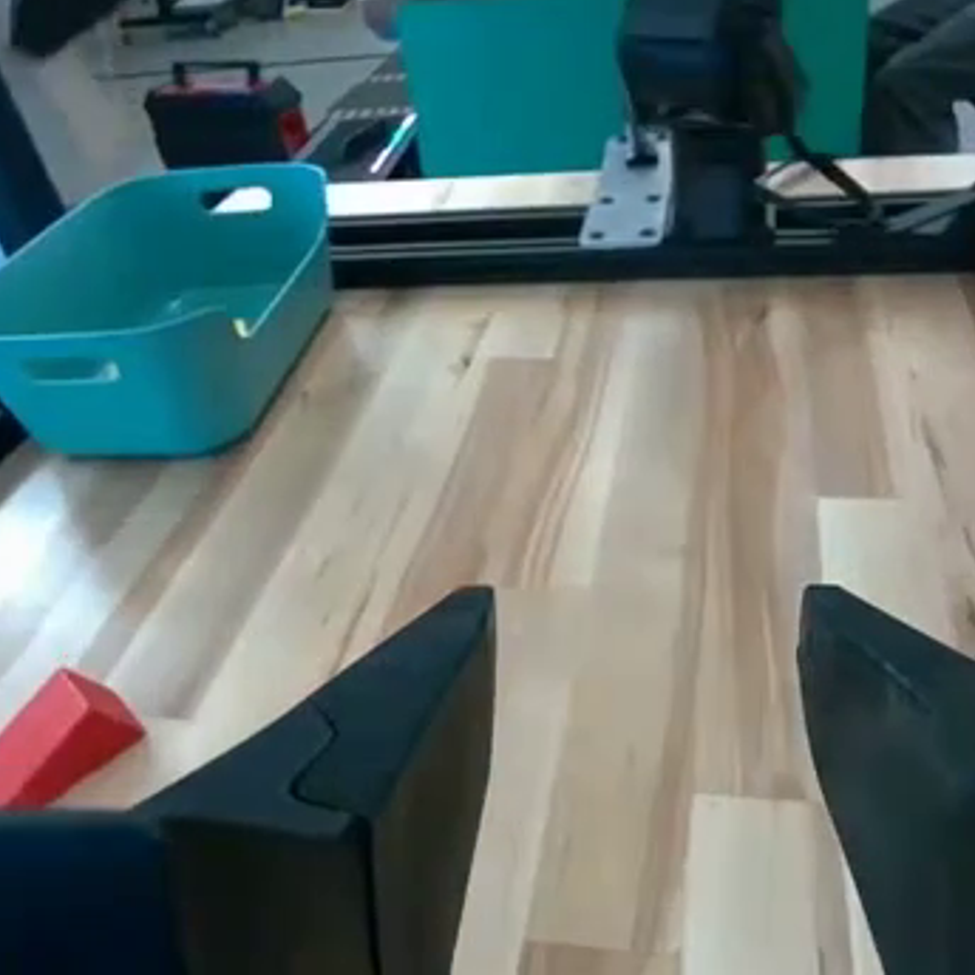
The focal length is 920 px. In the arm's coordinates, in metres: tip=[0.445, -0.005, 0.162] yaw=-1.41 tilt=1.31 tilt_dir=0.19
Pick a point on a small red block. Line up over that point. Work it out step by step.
Small red block: pixel (72, 729)
Going straight down, the gripper lands: below the image
Gap right in the image ≈ -0.195 m
Gap up in the image ≈ 0.119 m
Image right, in the arm's axes = (cos(yaw), sin(yaw)) = (cos(-1.41), sin(-1.41)) = (0.160, -0.987)
Image up, in the arm's axes = (-sin(yaw), cos(yaw)) = (0.987, 0.160)
Move = gap right * image right + gap up * image up = -0.195 * (0.160, -0.987) + 0.119 * (0.987, 0.160) = (0.086, 0.212) m
Goal = tip + move = (0.445, -0.005) + (0.086, 0.212) = (0.531, 0.207) m
Length of the move = sqrt(0.086^2 + 0.212^2) = 0.229 m
Lined up to begin with (within 0.02 m)? 0.229 >= 0.02, so no
